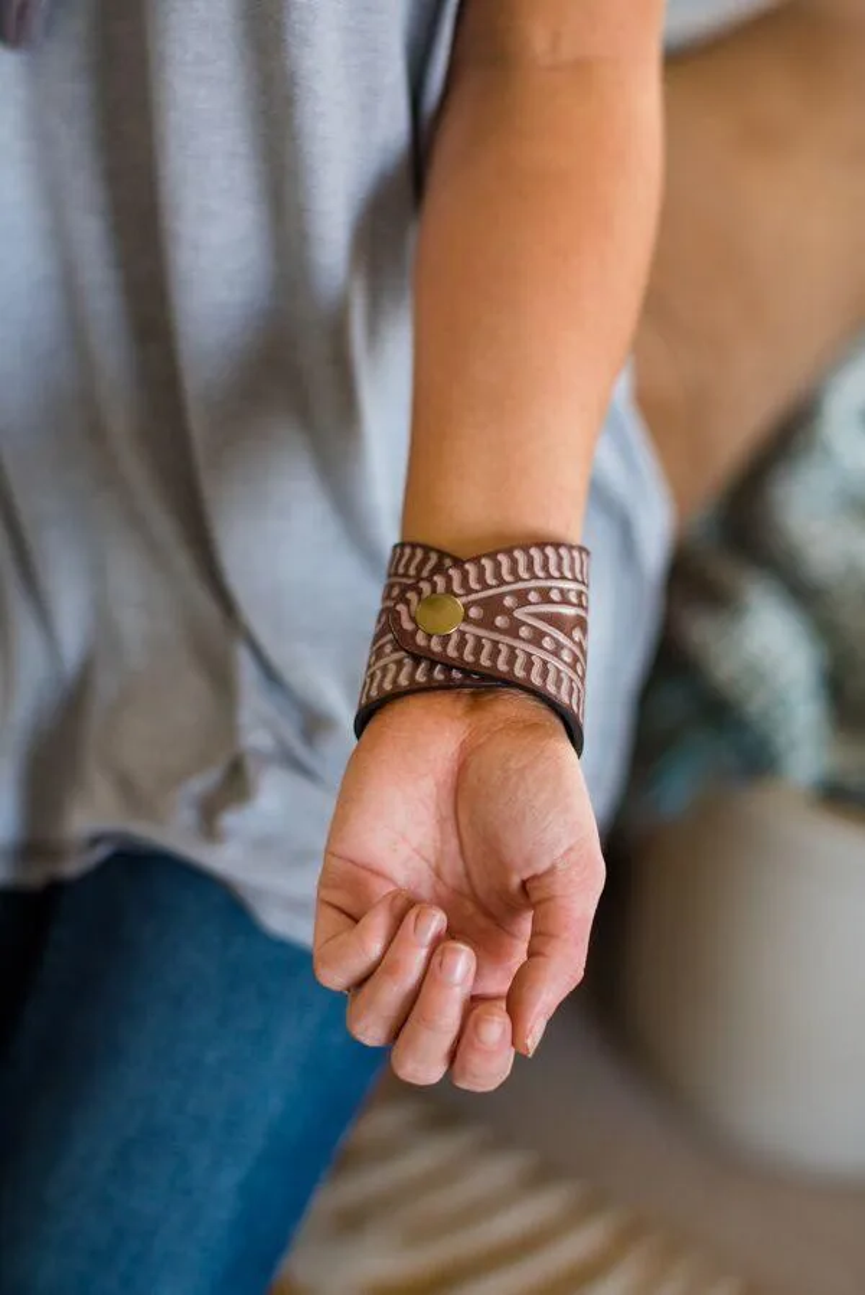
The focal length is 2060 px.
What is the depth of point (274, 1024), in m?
0.733
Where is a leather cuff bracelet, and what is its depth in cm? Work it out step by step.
Location: (482, 628)
Opposite edges: (375, 637), (586, 620)
Apparent size = sqrt((586 - 375)**2 + (637 - 620)**2) = 212 px
Actual size ~ 6.2 cm
Distance from the camera = focal length * actual size / apparent size = 2060 * 6.2 / 212 = 60.2 cm
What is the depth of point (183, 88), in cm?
67.1
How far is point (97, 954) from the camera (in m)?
0.754
